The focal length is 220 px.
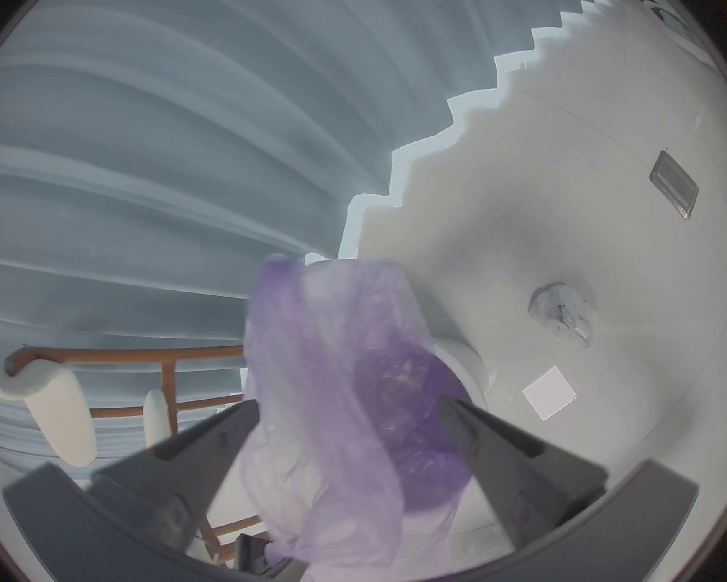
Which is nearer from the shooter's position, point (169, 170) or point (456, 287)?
point (169, 170)

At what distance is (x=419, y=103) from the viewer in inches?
14.06

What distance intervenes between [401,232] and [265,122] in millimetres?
367

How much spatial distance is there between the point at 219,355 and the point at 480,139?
78.9 centimetres

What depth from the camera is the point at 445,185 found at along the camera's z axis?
0.452m

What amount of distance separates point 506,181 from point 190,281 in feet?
2.283

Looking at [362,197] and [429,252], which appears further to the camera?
[362,197]

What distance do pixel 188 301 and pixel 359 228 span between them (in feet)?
1.674

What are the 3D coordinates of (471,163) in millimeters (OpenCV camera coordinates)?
(244, -285, 418)

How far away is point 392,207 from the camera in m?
0.531

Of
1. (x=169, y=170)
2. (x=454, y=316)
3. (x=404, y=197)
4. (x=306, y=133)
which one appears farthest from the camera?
(x=404, y=197)

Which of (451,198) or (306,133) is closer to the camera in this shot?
(306,133)

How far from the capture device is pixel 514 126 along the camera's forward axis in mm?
358

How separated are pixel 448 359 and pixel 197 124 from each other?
0.492 m

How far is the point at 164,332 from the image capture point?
0.417 metres

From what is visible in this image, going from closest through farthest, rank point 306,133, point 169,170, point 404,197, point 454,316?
point 169,170 < point 306,133 < point 454,316 < point 404,197

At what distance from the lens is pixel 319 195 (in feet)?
1.585

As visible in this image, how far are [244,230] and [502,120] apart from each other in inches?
25.95

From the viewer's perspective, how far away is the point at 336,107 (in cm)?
32.0

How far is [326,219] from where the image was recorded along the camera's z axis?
0.515 metres

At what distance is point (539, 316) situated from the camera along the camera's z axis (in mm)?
314

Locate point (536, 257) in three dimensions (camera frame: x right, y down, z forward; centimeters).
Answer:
(31.6, -6.3, 33.1)

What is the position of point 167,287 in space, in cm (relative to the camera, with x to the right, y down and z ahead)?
(-40.5, -1.0, 34.4)
